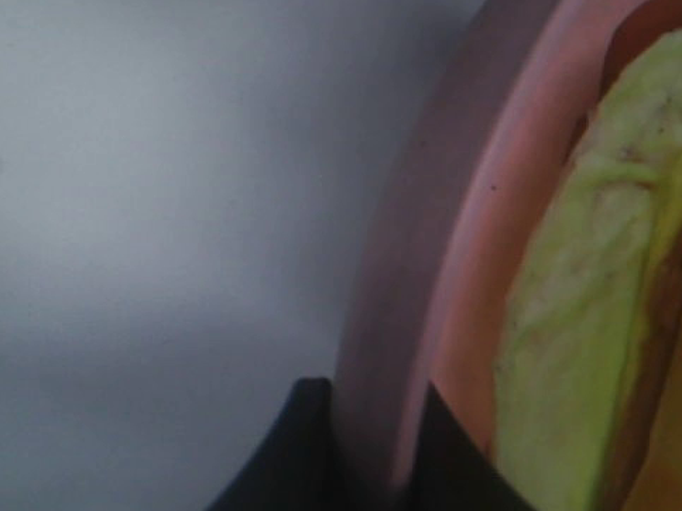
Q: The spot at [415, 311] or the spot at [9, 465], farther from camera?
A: The spot at [9, 465].
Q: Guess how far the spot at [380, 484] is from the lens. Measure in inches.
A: Around 3.5 inches.
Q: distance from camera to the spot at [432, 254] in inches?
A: Around 3.4 inches.
